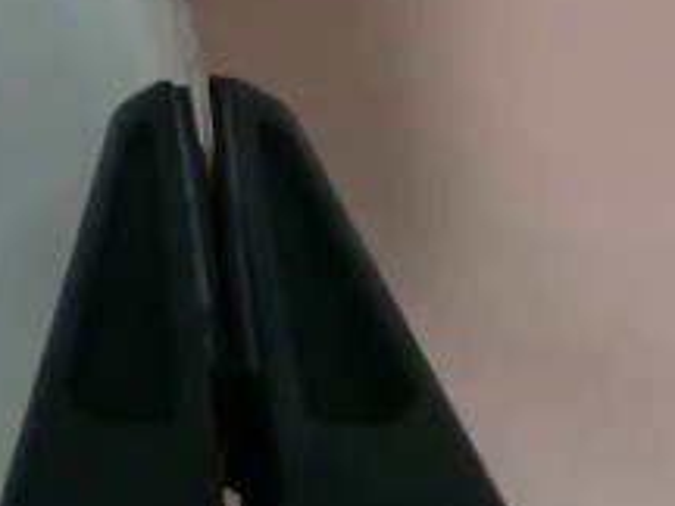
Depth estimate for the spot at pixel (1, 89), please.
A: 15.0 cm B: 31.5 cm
A
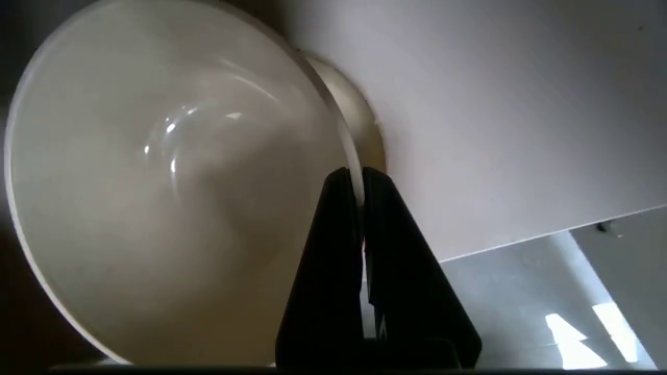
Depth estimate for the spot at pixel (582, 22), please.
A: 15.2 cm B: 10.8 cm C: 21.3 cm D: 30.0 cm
A
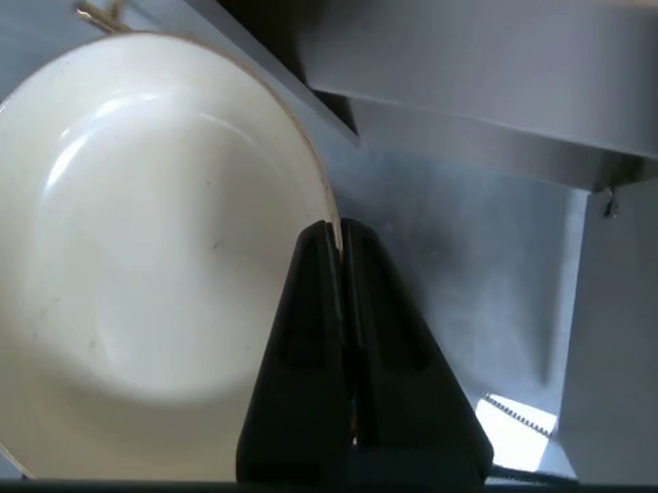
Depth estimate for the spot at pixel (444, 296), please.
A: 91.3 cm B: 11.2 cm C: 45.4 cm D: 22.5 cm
A
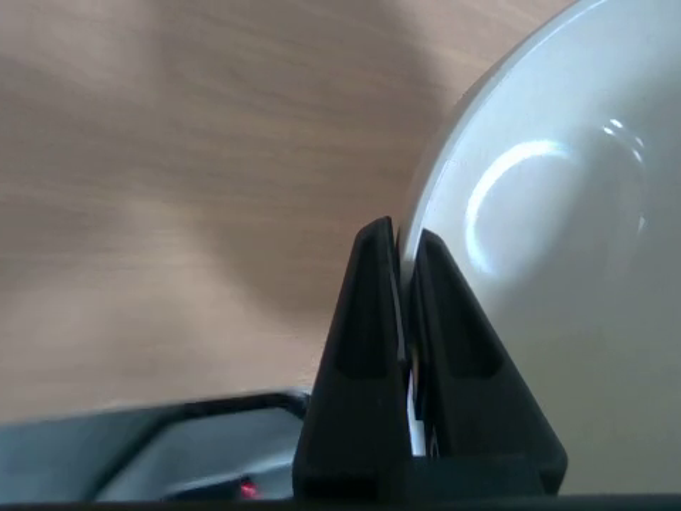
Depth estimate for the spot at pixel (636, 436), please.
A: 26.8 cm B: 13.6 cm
B
